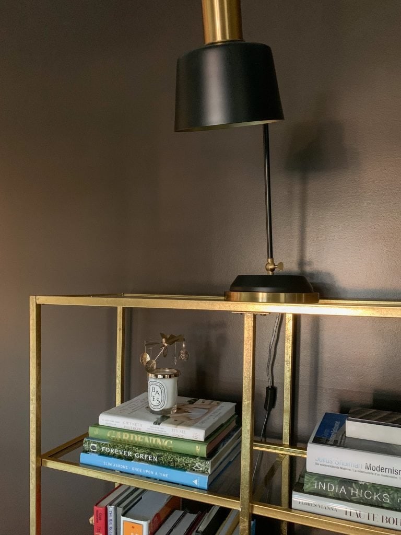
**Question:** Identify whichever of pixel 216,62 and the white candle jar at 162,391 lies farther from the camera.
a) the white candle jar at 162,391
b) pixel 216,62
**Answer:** a)

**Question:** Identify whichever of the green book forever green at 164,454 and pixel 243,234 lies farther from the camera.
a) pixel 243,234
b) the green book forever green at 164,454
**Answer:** a)

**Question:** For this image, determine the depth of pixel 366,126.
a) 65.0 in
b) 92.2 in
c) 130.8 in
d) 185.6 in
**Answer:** a)

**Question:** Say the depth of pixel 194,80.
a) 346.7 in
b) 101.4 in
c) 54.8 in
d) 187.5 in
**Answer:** c)

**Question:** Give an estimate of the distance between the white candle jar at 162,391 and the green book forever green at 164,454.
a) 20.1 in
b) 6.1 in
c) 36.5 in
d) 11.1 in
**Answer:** b)

